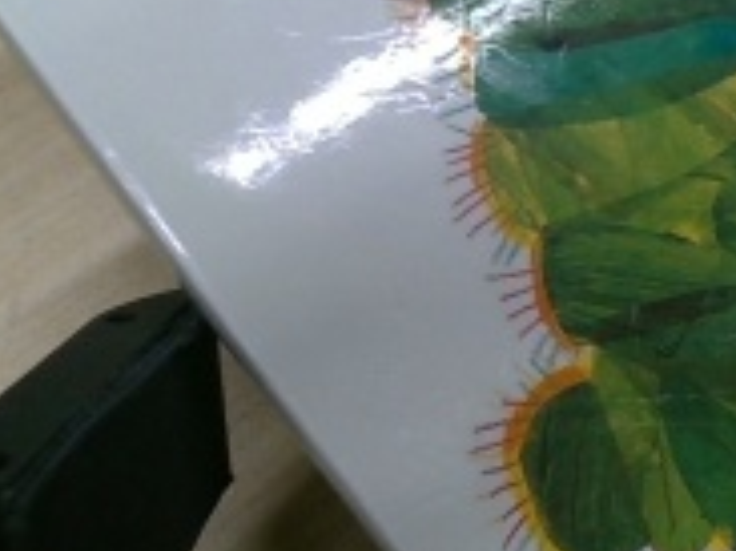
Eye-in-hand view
**Question:** Taking depth into account, what's the distance between the point at (70,315) and the point at (130,311)? Answer in cm. A rough figure will do. Return JSON.
**Answer:** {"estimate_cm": 4}

**Question:** camera to the point at (283,291) distance pls
Answer in cm. A rough figure will do. Return JSON.
**Answer:** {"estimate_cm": 8}

**Question:** Which lies at the greater depth: the point at (613,203) or the point at (70,315)? Return JSON.
**Answer:** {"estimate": "point at (70,315)"}

**Question:** Find the depth of the point at (130,311). Answer in cm. A rough figure will do. Return JSON.
**Answer:** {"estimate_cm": 9}

**Question:** How far is the point at (98,78) from where the picture was taken? Answer in cm. A rough figure will do. Return JSON.
**Answer:** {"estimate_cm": 8}

